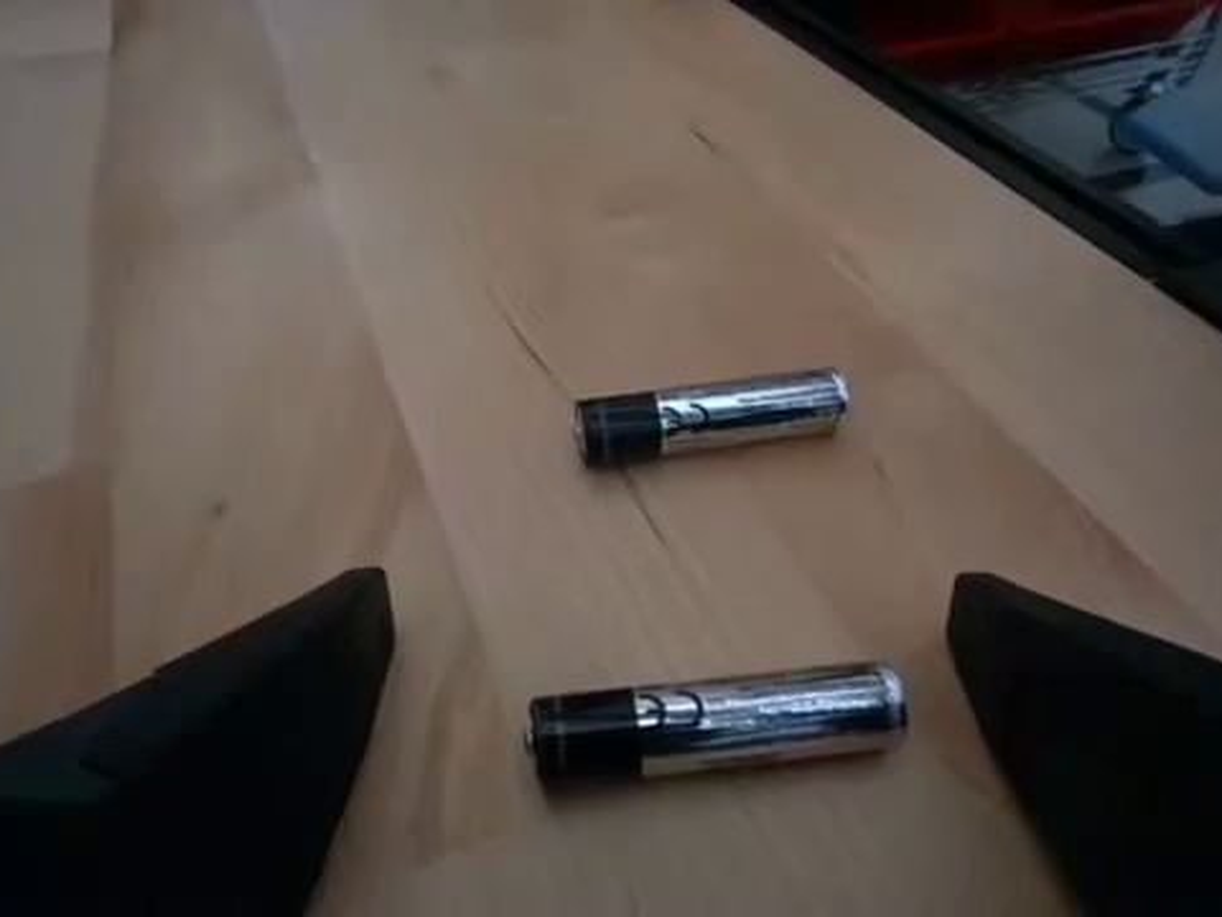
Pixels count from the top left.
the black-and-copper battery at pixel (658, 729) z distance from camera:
92 millimetres.
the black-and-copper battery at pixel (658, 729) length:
44 millimetres.
